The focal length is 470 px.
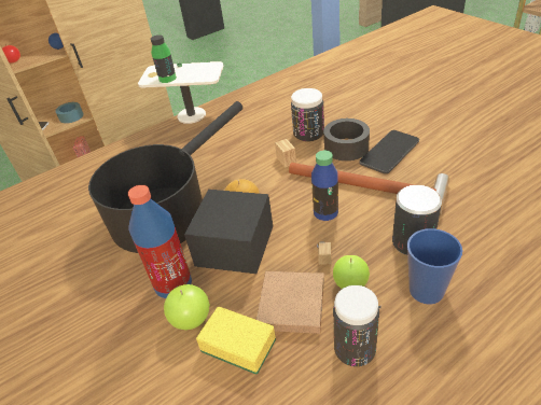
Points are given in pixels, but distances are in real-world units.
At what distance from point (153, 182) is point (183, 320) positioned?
1.308 feet

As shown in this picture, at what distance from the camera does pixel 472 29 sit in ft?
4.97

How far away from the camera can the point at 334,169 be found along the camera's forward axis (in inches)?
33.96

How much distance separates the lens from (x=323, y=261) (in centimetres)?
83.2

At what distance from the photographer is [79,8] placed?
6.436 feet

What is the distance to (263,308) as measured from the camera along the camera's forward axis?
0.76m

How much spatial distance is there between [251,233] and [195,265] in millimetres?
139

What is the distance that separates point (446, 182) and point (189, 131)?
0.64m

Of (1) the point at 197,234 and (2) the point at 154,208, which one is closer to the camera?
(2) the point at 154,208

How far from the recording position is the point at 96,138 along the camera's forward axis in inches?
97.50

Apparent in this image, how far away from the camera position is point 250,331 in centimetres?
70.8

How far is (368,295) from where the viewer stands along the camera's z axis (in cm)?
63.4

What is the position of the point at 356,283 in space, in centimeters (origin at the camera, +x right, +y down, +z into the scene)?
(13.8, 13.1, 75.6)

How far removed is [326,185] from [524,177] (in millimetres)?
431

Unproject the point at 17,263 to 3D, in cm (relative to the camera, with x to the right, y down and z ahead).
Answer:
(-48.6, 11.7, 92.2)

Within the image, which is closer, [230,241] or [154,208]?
[154,208]

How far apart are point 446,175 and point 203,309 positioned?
0.56 meters

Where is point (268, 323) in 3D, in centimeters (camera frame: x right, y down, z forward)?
(-0.2, 18.9, 73.5)

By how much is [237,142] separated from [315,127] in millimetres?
196

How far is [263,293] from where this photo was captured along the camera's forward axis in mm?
780
